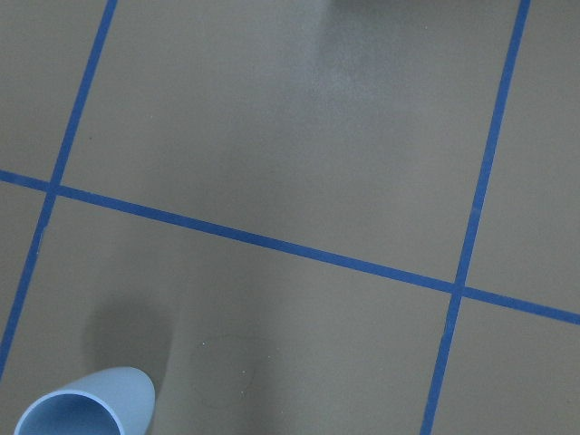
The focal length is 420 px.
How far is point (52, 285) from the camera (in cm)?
39.2
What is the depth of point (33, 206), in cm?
39.6
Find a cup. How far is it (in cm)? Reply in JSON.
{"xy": [111, 401], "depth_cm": 29.6}
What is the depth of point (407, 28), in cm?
41.0
